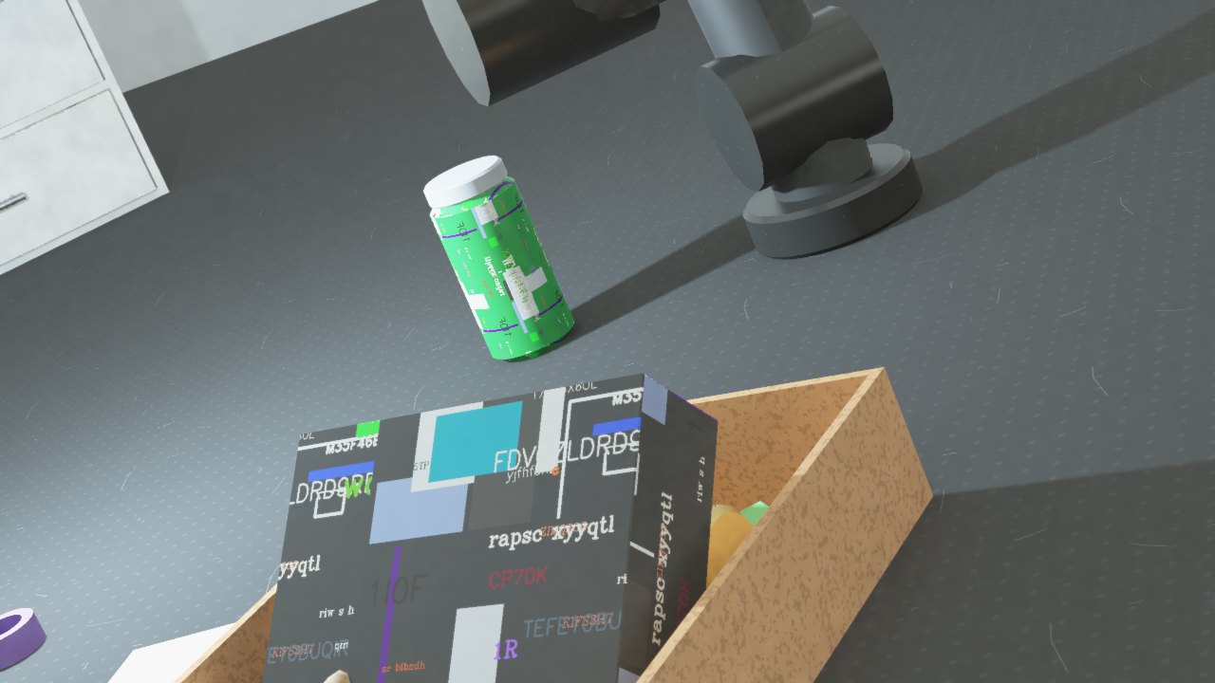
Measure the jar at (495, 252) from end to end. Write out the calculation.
True size ≈ 14.9 cm
Endpoints: (458, 165), (539, 354)
Size in the image = √((539 - 458)² + (354 - 165)²) = 206 px
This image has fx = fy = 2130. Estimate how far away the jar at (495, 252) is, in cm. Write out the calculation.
Distance from the camera = focal length × true size / size in the image = 2130 × 14.9 / 206 = 154.1 cm
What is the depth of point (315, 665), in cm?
100.6
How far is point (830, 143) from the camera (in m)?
1.517
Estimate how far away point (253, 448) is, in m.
1.622
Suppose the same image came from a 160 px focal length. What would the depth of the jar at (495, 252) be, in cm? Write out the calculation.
Distance from the camera = focal length × true size / size in the image = 160 × 14.9 / 206 = 11.6 cm
